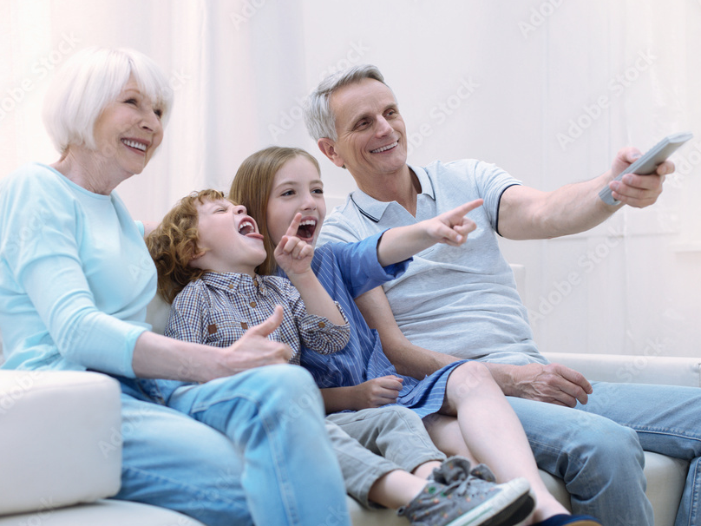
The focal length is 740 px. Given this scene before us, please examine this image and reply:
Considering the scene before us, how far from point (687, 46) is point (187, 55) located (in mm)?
1733

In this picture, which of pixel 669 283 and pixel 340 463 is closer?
pixel 340 463

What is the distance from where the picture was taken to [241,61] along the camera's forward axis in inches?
91.6

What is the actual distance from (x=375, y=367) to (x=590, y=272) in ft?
5.38

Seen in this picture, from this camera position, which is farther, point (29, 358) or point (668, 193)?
point (668, 193)

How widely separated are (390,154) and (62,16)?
3.23 ft

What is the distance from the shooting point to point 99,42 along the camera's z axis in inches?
82.0

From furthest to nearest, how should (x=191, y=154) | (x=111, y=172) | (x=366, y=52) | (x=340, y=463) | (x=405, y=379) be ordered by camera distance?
(x=366, y=52), (x=191, y=154), (x=405, y=379), (x=111, y=172), (x=340, y=463)

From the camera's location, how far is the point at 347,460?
3.68 feet

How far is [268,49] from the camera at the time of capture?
7.87ft

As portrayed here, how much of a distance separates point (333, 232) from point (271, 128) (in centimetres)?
76

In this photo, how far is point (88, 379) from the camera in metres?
0.98

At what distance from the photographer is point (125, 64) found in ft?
4.35

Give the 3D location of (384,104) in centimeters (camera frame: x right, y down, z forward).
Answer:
(9, -39, 184)

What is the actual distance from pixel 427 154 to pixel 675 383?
156cm

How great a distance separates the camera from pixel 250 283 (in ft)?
4.84

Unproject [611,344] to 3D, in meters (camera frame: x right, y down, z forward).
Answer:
(0.99, 0.31, 2.81)

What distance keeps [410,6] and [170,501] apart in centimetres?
233

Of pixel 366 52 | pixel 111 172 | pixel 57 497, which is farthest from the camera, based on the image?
pixel 366 52

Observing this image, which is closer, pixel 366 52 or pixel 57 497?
pixel 57 497

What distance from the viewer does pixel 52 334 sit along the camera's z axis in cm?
111

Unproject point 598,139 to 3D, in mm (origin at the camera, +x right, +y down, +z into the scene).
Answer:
(980, -489, 2918)

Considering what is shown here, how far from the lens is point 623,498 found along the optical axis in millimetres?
1228
